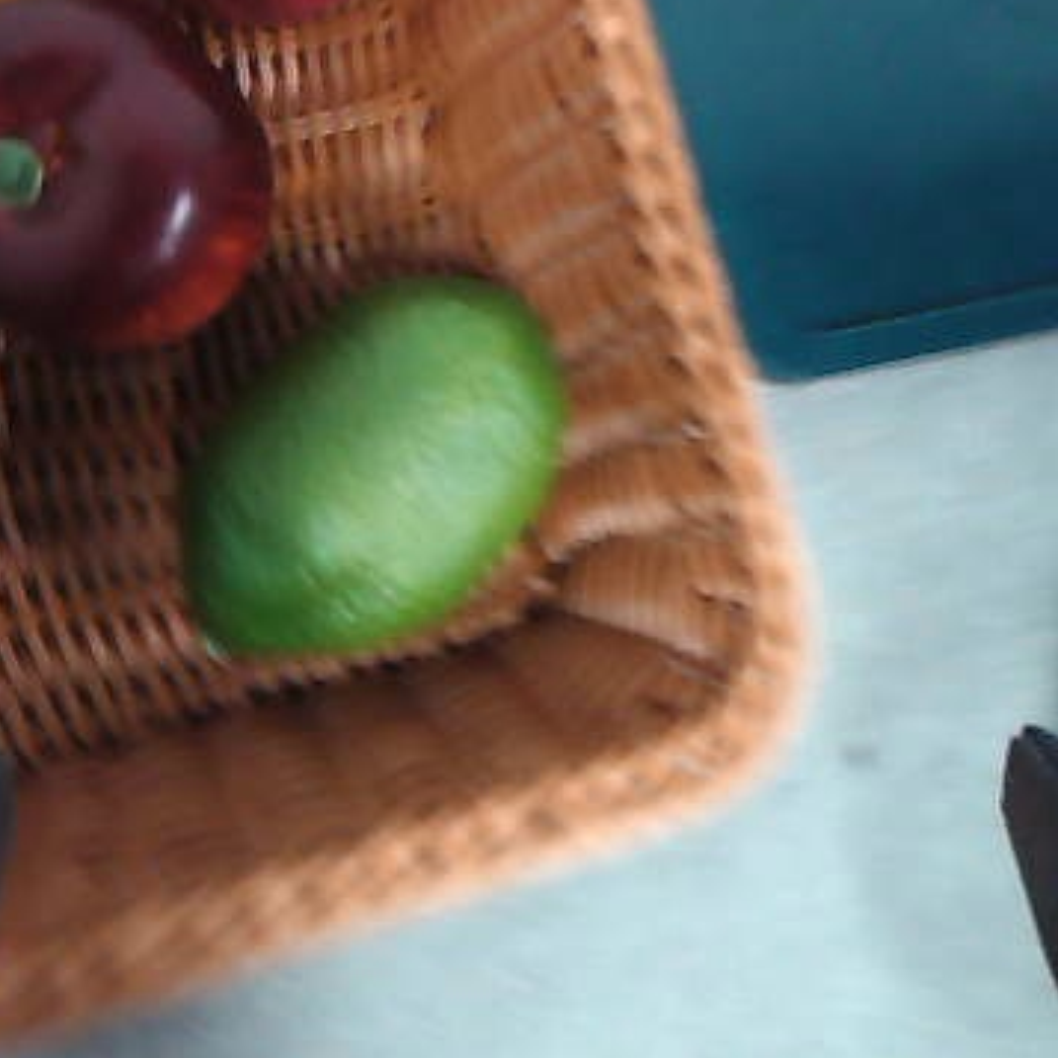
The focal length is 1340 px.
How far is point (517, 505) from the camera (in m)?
0.249
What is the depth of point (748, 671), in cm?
24.0
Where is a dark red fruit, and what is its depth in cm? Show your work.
Position in the image: (81, 167)
Edges: (6, 317), (153, 23)
Apparent size = √((153 - 6)² + (317 - 23)²) = 329 px
Physical size ≈ 5.6 cm
Distance from the camera = focal length · physical size / apparent size = 1340 · 5.6 / 329 = 22.8 cm
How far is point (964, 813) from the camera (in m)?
0.314
